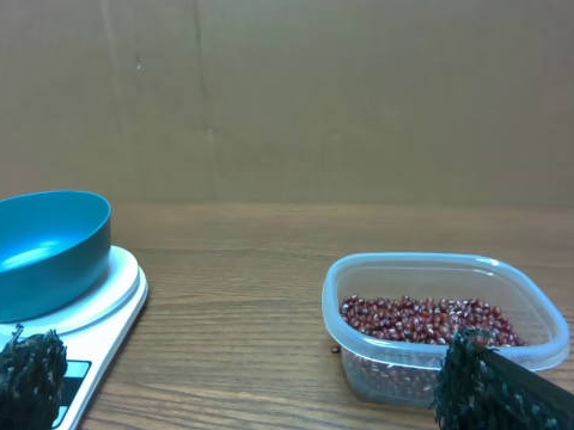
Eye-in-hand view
- distance camera to the spot at pixel (x=36, y=251): 41.3 cm
- the spot at pixel (x=19, y=121)/the spot at pixel (x=78, y=350) closer to camera: the spot at pixel (x=78, y=350)
- lens-to-spot at pixel (x=472, y=356) distance: 8.6 cm
- the spot at pixel (x=284, y=406) depth estimate: 29.3 cm
- distance from camera to the spot at pixel (x=272, y=30): 52.6 cm
- the spot at pixel (x=28, y=306) / the spot at pixel (x=36, y=251) distance: 13.1 cm
- the spot at pixel (x=28, y=306) distance from viewpoint: 30.5 cm
- real distance the spot at pixel (x=272, y=30) to the spot at pixel (x=78, y=350): 45.0 cm
